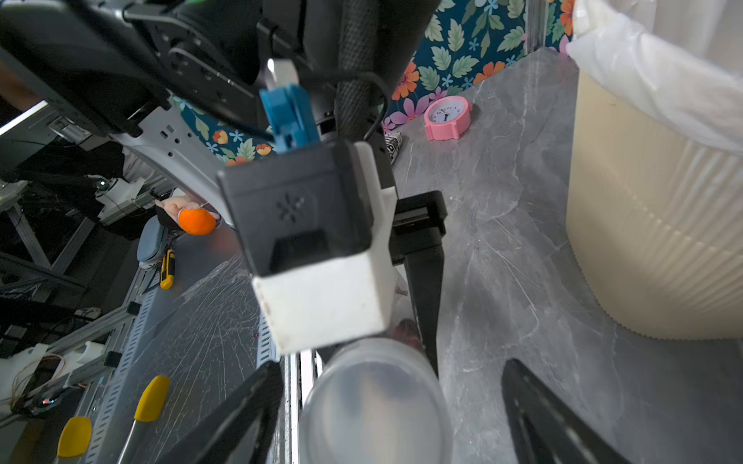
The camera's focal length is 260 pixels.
Q: For alignment with the cream ribbed bin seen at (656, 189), would you move the gripper left or right?
A: Right
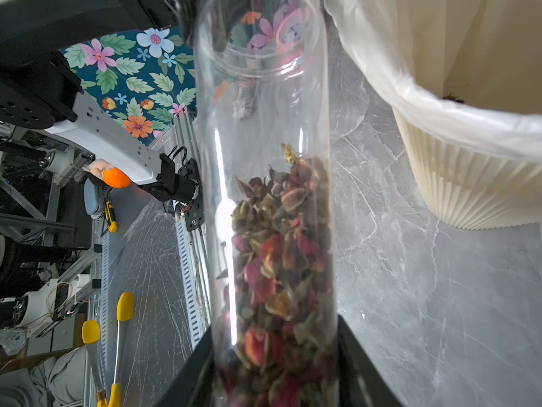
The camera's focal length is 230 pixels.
Q: For alignment with the cream ribbed bin seen at (480, 191), would you move the gripper left or right?
A: Right
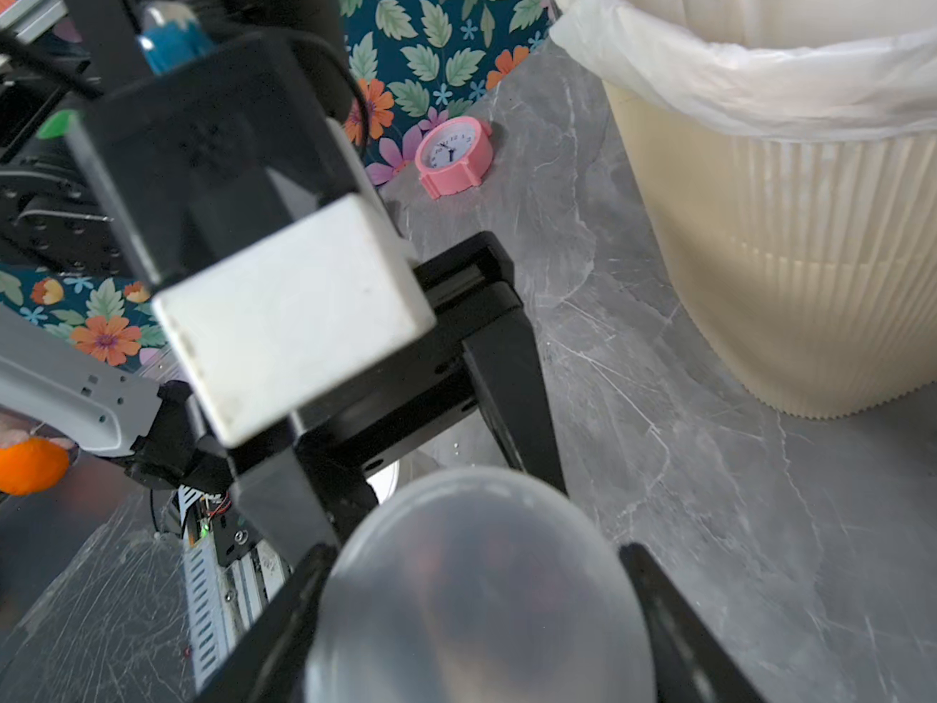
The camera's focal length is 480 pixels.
Q: For alignment with the cream ribbed bin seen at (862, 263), would you move the gripper left or right?
A: Right
